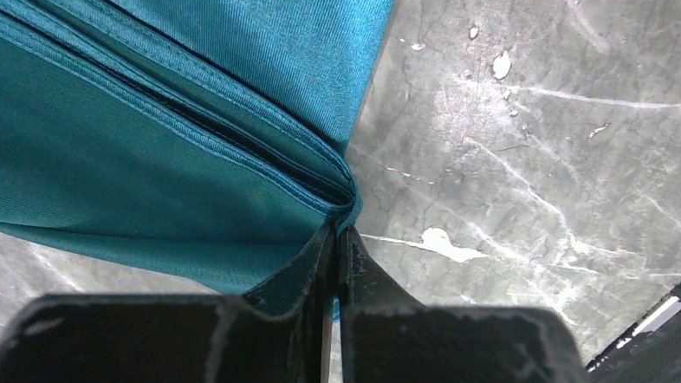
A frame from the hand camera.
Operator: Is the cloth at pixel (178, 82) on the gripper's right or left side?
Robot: left
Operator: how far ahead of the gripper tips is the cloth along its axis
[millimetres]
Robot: 29
